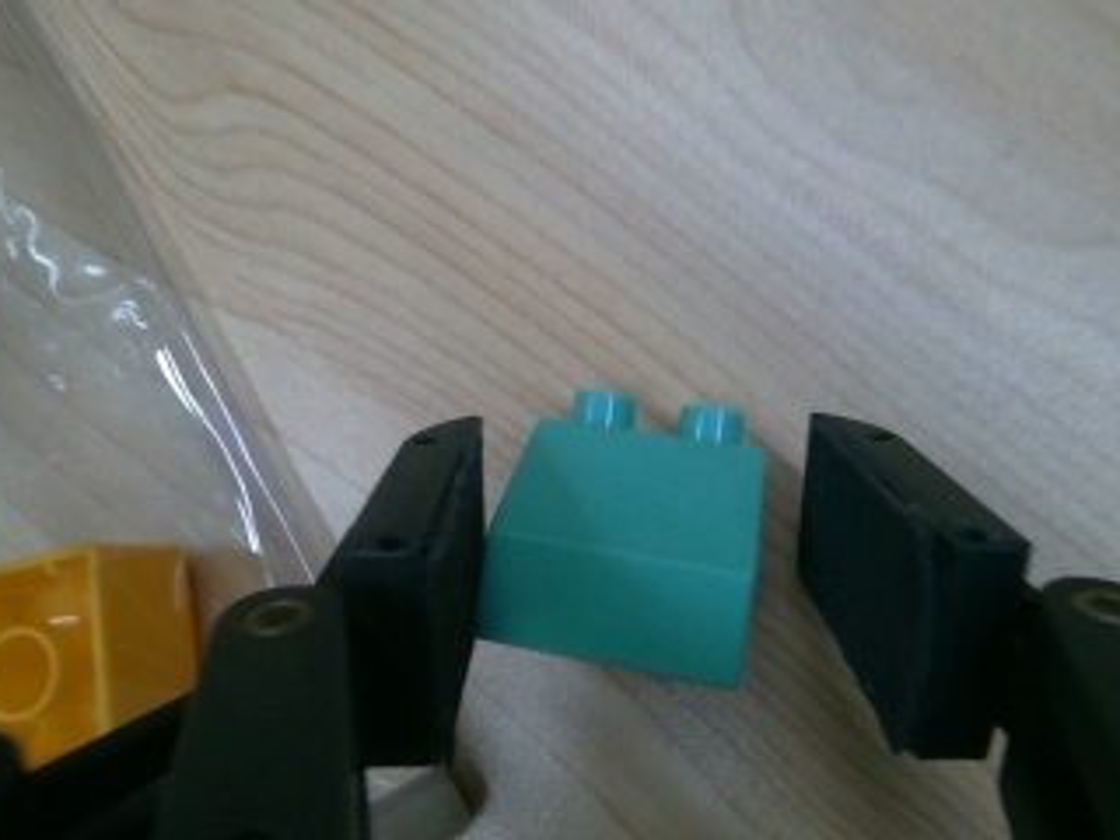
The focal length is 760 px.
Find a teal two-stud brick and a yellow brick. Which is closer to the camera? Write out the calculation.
Teal two-stud brick: pixel (621, 561), depth ~ 8.7 cm
Yellow brick: pixel (50, 645), depth ~ 10.8 cm
Comparison: 8.7 < 10.8
Closer to the camera: teal two-stud brick
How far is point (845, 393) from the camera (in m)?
0.116
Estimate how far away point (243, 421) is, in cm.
13.3
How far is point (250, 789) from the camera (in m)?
0.047
